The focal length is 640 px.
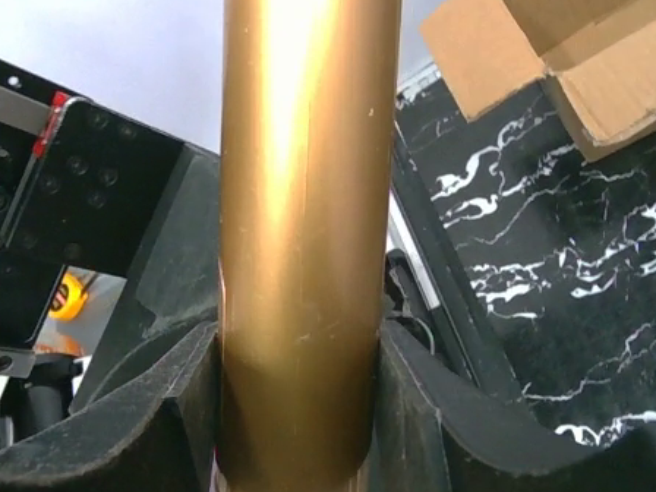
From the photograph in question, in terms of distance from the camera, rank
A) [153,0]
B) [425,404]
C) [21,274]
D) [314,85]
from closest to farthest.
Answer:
[425,404] < [314,85] < [21,274] < [153,0]

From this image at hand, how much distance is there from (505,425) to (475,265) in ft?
1.64

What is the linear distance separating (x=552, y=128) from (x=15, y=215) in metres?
0.50

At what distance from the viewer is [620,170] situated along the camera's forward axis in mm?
532

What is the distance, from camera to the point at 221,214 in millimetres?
124

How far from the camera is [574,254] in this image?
1.731 ft

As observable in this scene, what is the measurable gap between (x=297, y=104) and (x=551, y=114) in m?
0.52

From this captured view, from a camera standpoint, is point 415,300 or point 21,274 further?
point 415,300

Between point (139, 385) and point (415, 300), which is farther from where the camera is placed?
point (415, 300)

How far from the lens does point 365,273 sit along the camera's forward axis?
0.12m

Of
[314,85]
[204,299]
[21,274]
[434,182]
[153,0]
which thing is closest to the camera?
[314,85]

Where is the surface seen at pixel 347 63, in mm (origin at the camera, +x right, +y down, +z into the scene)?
(3, -33, 115)

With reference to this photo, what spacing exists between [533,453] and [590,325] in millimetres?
471

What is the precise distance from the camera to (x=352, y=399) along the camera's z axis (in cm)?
12.8

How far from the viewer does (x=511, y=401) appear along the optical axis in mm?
512

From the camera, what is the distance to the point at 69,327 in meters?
0.82

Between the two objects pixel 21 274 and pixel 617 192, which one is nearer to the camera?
pixel 21 274

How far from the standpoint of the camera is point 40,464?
64 mm

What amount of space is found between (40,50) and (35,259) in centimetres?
45.6

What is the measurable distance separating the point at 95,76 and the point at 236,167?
56.4 cm

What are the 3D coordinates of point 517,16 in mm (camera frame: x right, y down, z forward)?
(163, -197, 550)

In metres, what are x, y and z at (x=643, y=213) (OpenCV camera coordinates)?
(0.250, -0.026, 0.511)

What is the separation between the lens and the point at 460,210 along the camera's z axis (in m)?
0.60
